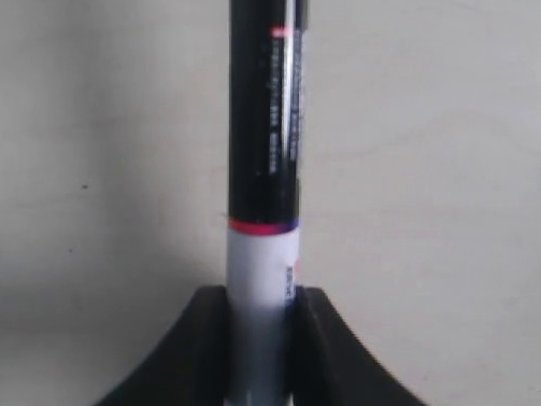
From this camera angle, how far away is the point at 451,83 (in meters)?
0.123

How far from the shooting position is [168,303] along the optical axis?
128 mm

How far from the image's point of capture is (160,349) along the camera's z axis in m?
0.088

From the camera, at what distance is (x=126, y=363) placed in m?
0.131

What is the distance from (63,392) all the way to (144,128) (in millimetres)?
68

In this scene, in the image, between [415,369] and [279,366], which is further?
[415,369]

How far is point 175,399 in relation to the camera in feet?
0.243

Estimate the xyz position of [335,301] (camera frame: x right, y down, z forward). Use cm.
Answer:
(1.6, 2.4, 13.2)

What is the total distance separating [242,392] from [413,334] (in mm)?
53

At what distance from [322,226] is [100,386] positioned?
2.64 inches

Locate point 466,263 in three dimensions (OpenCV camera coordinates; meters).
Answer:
(0.048, 0.015, 0.132)

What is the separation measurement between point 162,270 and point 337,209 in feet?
0.145

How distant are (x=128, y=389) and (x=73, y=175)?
6.0 cm

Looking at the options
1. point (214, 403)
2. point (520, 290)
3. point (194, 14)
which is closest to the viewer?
point (214, 403)

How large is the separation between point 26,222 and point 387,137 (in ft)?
0.282

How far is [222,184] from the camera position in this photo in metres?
0.123

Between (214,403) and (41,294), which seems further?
(41,294)

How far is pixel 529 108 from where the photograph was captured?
0.125 metres

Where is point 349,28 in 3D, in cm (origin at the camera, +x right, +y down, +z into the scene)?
(1.8, -3.9, 11.8)

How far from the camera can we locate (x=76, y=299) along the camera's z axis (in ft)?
0.415

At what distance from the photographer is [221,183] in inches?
4.85

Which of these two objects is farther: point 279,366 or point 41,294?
point 41,294

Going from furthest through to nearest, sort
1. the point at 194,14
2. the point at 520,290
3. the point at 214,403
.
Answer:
1. the point at 520,290
2. the point at 194,14
3. the point at 214,403
